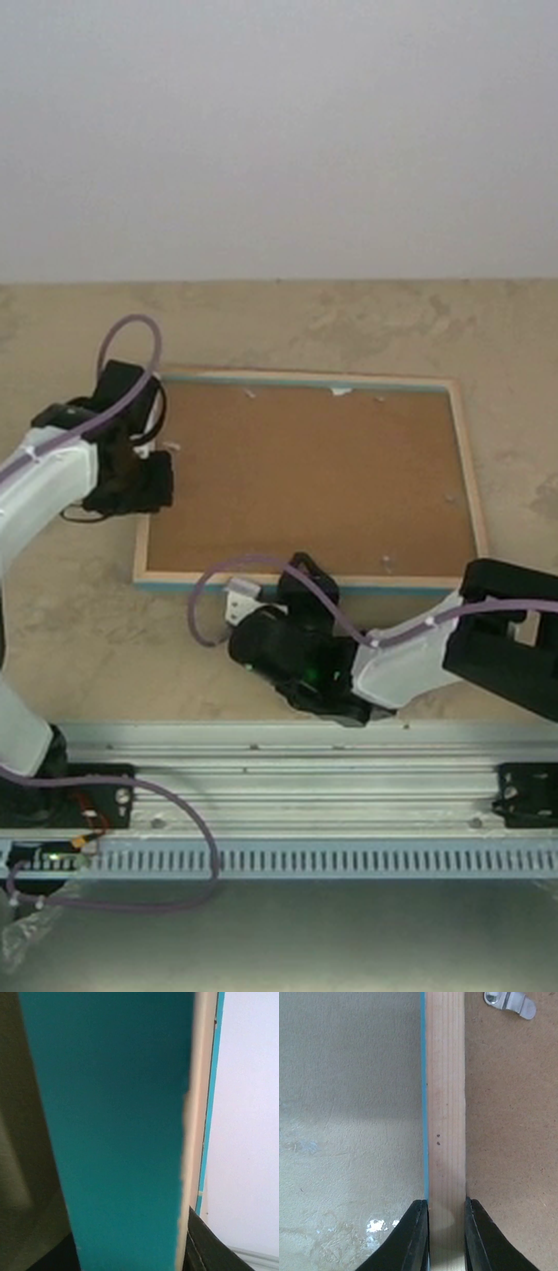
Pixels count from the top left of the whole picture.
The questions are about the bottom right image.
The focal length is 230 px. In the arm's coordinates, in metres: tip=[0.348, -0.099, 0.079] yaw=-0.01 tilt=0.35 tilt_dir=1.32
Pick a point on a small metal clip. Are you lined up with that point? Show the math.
Small metal clip: at (510, 1002)
Spot straight below the gripper: (446, 1212)
Error right in the picture ≈ 0.049 m
Error up in the picture ≈ 0.111 m
Picture right, in the arm's axes = (cos(yaw), sin(yaw)) = (cos(-0.01), sin(-0.01)) = (1.000, -0.010)
Picture up, in the arm's axes = (-sin(yaw), cos(yaw)) = (0.010, 1.000)
Move = error right × picture right + error up × picture up = 0.049 × (1.000, -0.010) + 0.111 × (0.010, 1.000) = (0.050, 0.111) m
Target = tip + move = (0.348, -0.099) + (0.050, 0.111) = (0.398, 0.012) m
Length of the move = √(0.050² + 0.111²) = 0.122 m
Lined up (within 0.02 m)? 0.122 ≥ 0.02, so no
